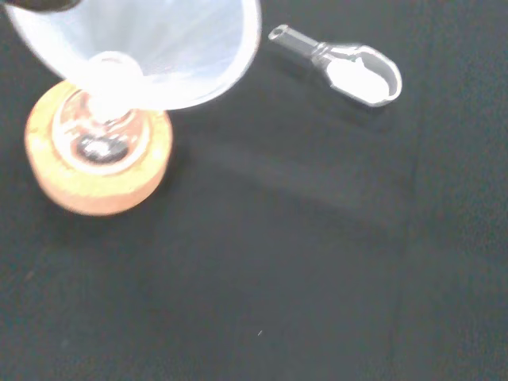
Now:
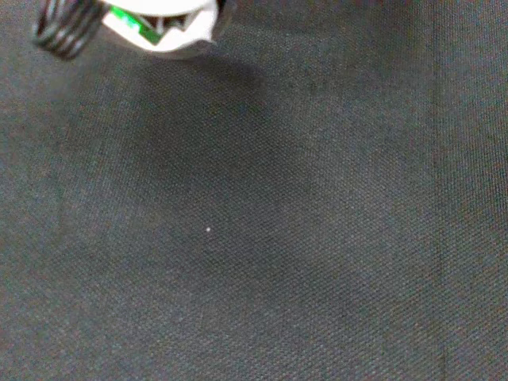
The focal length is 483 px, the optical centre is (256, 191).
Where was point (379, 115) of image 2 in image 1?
[397, 168]
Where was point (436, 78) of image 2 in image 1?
[417, 158]
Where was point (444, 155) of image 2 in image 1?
[416, 186]
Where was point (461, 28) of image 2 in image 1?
[429, 140]
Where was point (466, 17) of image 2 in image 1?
[431, 136]
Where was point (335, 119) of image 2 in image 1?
[382, 166]
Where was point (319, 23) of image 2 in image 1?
[380, 128]
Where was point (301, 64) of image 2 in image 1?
[372, 143]
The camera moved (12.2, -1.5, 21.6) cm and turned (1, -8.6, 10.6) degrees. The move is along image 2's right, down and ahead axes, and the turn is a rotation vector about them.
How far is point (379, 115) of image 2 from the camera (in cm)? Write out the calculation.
Same point in image 1: (397, 168)
Lens distortion: small
Corrected for the turn = (397, 168) rotated by (-1, 8.6, -10.6) degrees = (473, 141)
Shift in x = 473 - 379 = 94 px
Pixels from centre = 473 - 256 = 217 px
Depth = (focal length * move right - pixels from centre * move ahead) / shift = (483 * 12.2 - 217 * 21.6) / 94 = (5892.6 - 4687.2) / 94 = 1205.4 / 94 = 12.8 cm
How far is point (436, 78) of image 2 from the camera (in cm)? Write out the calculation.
Same point in image 1: (417, 158)
Lens distortion: small
Corrected for the turn = (417, 158) rotated by (-1, 8.6, -10.6) degrees = (493, 127)
Shift in x = 493 - 436 = 57 px
Pixels from centre = 493 - 256 = 237 px
Depth = (focal length * move right - pixels from centre * move ahead) / shift = (483 * 12.2 - 237 * 21.6) / 57 = (5892.6 - 5119.2) / 57 = 773.4 / 57 = 13.6 cm
